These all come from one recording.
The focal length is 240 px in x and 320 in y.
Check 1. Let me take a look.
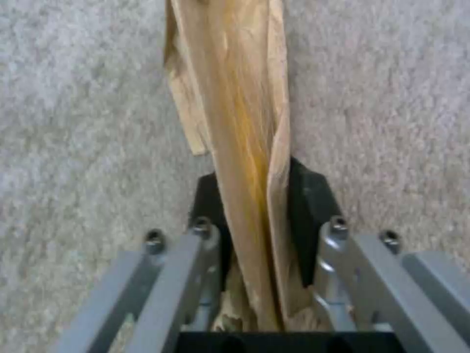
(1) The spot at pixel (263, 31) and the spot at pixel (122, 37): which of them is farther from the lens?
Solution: spot at pixel (122, 37)
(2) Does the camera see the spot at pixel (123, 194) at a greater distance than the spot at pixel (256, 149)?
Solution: yes
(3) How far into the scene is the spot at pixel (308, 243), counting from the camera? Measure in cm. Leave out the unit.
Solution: 9.3
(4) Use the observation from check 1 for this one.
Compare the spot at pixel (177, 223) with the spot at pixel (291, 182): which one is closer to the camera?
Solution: spot at pixel (291, 182)
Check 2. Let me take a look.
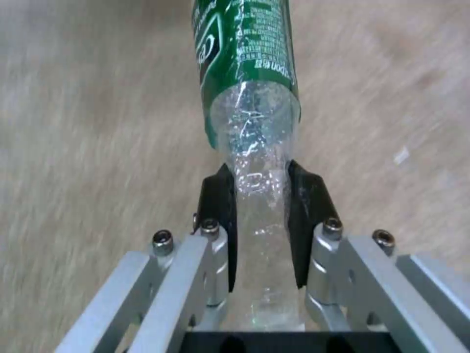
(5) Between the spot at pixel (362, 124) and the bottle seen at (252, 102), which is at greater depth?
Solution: spot at pixel (362, 124)
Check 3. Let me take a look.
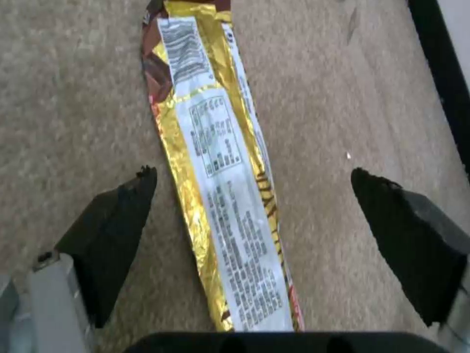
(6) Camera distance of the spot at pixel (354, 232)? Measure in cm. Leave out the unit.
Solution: 21.9
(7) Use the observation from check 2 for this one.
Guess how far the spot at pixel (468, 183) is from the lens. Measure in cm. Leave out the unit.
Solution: 25.1
